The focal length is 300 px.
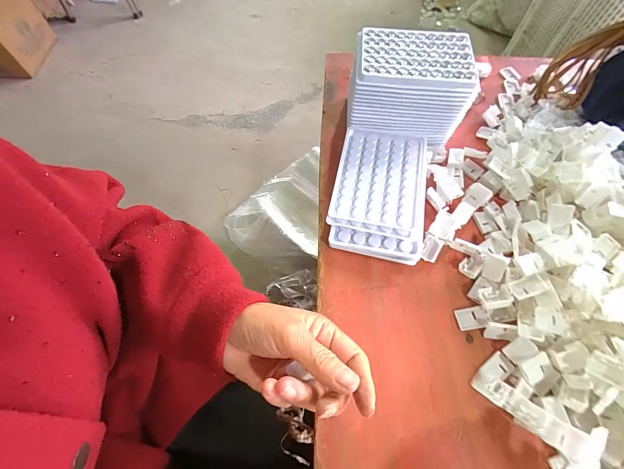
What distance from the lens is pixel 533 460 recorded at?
0.24 metres

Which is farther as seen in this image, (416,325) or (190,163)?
(190,163)

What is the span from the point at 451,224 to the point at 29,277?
1.163 feet

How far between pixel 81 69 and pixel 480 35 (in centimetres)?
170.7

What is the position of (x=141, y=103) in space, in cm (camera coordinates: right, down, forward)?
(-64.8, -49.6, 113.2)

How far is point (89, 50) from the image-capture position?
1.18 metres

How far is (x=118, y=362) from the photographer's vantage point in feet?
1.04

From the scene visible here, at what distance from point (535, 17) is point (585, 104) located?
1.07 metres

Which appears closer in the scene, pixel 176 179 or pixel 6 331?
pixel 6 331

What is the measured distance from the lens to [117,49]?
1.17 metres

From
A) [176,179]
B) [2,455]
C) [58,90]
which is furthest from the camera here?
[58,90]

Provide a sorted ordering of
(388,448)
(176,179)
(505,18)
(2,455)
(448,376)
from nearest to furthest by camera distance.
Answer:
(2,455)
(388,448)
(448,376)
(176,179)
(505,18)

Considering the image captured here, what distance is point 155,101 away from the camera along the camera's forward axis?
3.739ft

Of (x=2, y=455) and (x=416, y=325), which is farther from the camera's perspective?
(x=416, y=325)

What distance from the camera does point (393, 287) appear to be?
0.31 metres

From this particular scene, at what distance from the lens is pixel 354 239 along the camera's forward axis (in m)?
0.32

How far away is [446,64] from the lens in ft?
1.04

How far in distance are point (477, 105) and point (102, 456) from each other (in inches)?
23.69

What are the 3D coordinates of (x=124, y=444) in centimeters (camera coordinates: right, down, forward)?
(-18.6, 20.7, 29.6)

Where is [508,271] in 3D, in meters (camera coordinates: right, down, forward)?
(0.195, 0.036, 0.297)

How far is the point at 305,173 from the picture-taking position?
2.615 ft

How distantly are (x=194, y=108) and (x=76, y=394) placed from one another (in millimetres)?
1146

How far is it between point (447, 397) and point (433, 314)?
2.85 inches
